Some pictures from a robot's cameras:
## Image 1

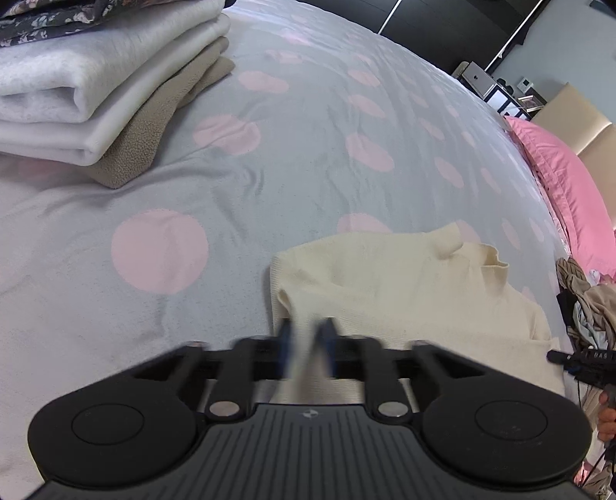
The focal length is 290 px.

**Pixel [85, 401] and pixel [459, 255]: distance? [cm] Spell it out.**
thirty-four centimetres

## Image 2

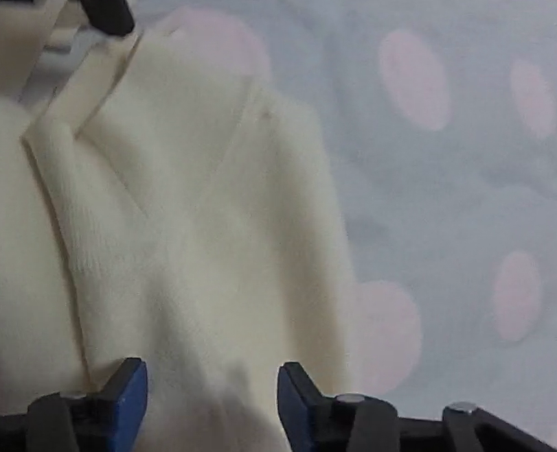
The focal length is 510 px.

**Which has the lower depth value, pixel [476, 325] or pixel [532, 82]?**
pixel [476, 325]

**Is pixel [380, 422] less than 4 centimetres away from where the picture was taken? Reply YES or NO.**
NO

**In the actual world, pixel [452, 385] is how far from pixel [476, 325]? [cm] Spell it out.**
five centimetres

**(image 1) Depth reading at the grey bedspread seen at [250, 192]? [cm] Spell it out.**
twenty-four centimetres

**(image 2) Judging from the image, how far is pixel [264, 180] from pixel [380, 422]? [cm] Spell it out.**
thirteen centimetres

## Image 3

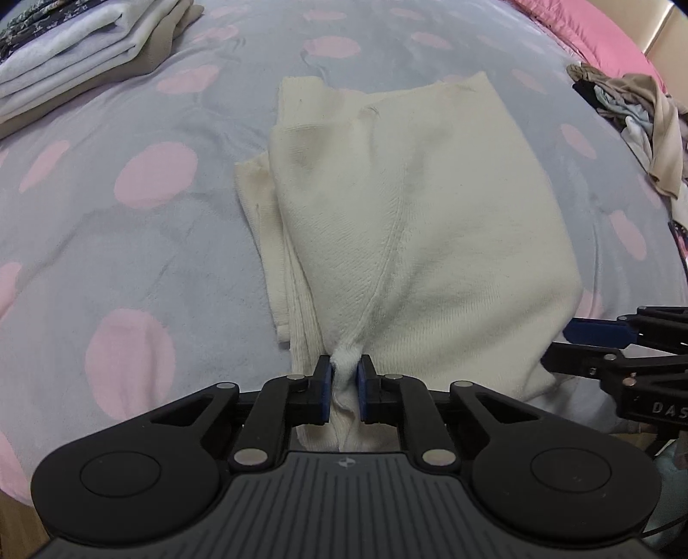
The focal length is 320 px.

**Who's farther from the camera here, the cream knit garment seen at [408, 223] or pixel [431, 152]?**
pixel [431, 152]

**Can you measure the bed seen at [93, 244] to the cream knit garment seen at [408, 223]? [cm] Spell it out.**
twenty-two centimetres

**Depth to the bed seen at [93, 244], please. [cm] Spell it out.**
eighteen centimetres

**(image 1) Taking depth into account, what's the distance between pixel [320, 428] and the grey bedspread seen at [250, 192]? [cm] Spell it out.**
twenty-one centimetres

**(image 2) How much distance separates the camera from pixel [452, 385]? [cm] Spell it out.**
thirty-five centimetres

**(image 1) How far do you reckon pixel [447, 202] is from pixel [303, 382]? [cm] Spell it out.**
thirty-three centimetres

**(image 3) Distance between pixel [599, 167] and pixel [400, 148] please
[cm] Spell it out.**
thirty-four centimetres

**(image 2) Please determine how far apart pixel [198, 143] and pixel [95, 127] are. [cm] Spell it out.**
four centimetres

